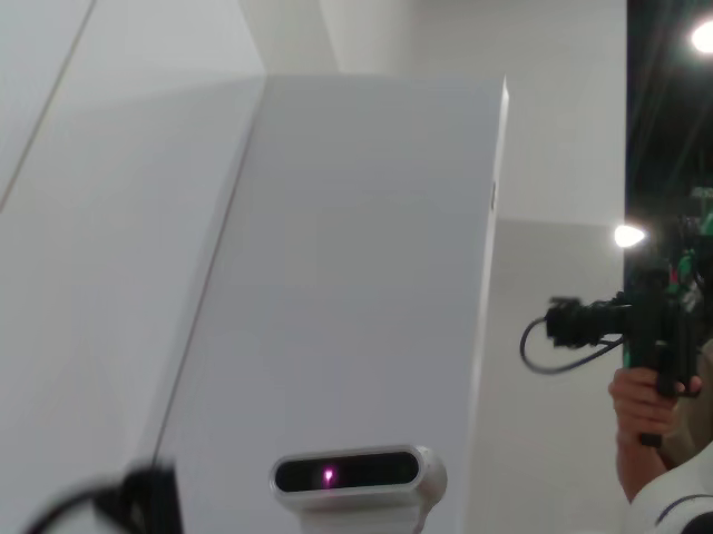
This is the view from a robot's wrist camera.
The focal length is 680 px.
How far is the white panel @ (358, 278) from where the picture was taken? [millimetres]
Around 923 millimetres.

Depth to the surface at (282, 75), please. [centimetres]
About 112.7 centimetres.

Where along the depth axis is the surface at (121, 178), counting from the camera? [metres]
That's 0.750 metres.

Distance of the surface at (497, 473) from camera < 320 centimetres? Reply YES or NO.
YES

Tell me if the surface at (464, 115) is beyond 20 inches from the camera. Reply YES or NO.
YES

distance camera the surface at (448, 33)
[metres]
The camera is 2.372 metres from the surface at (448, 33).

